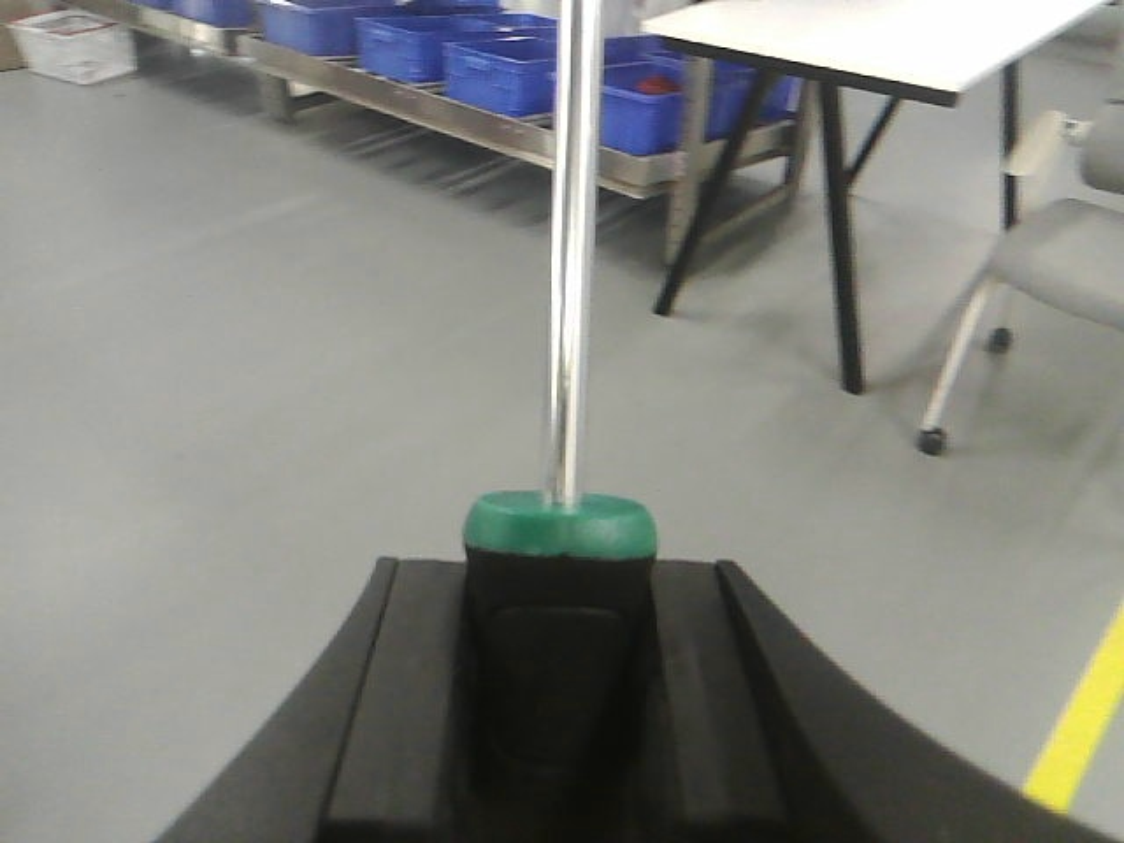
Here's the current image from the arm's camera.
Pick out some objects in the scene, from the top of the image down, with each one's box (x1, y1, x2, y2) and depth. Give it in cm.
- white table: [643, 0, 1103, 393]; 173.3 cm
- white box: [9, 11, 137, 84]; 402.9 cm
- blue plastic bin: [357, 16, 497, 83]; 286.0 cm
- metal rack: [239, 33, 808, 258]; 320.8 cm
- blue plastic bin: [446, 37, 557, 116]; 256.2 cm
- red object: [636, 74, 680, 95]; 266.3 cm
- gray rolling chair: [917, 97, 1124, 455]; 163.9 cm

